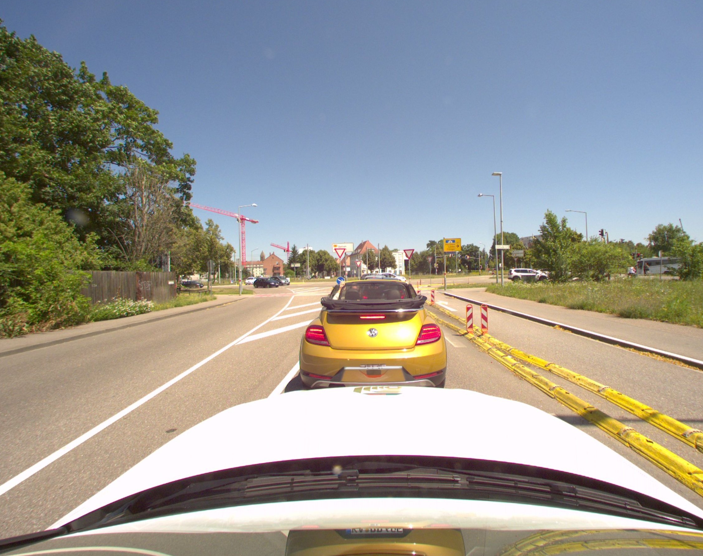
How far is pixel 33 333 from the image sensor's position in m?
10.2

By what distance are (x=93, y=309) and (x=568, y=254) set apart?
93.2ft

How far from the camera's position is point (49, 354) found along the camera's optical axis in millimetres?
7479

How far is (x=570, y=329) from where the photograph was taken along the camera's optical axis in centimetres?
730

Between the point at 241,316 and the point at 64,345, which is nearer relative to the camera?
the point at 64,345

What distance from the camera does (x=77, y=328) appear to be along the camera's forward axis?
1106cm

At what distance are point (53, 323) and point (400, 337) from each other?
12.3m

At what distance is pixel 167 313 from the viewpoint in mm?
14696

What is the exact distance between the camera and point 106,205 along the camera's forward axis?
59.5 feet

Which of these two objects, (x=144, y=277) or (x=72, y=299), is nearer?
(x=72, y=299)

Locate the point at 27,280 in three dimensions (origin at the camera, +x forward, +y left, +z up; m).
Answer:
(10.69, 10.48, -0.07)

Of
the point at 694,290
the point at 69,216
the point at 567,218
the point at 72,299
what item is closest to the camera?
the point at 72,299

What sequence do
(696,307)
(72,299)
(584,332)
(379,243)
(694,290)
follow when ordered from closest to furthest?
(584,332), (696,307), (72,299), (694,290), (379,243)

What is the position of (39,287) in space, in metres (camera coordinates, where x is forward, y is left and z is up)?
(10.73, 10.13, -0.30)

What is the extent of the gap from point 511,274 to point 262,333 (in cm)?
3409

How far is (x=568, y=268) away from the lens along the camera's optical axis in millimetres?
21398

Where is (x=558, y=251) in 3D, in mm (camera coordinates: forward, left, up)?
(21325, -15601, 1936)

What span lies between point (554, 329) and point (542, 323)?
105 cm

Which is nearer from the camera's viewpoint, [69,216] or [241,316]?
[241,316]

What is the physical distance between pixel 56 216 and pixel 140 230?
15.3 feet

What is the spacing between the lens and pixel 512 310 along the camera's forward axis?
10.8 meters

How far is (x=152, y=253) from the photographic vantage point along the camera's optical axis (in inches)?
731

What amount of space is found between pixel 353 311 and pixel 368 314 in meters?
0.18
